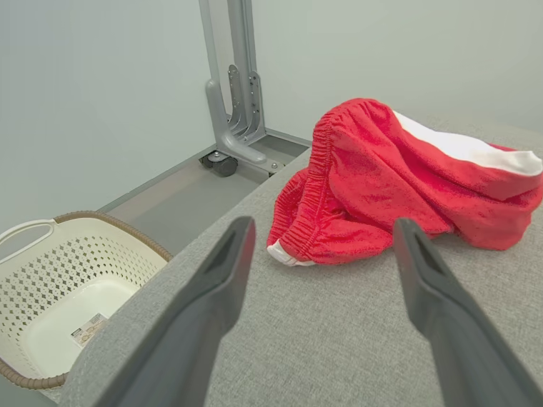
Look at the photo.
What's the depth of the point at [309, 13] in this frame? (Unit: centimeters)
About 77.4 centimeters from the camera.
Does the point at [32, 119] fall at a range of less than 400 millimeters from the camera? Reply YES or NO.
NO
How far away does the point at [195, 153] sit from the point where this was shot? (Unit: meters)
Somewhere near 0.942 meters.
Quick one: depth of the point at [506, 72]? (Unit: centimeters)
58.7 centimeters.
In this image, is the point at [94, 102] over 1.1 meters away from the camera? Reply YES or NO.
NO
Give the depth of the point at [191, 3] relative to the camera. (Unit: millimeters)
The depth is 763 millimeters.
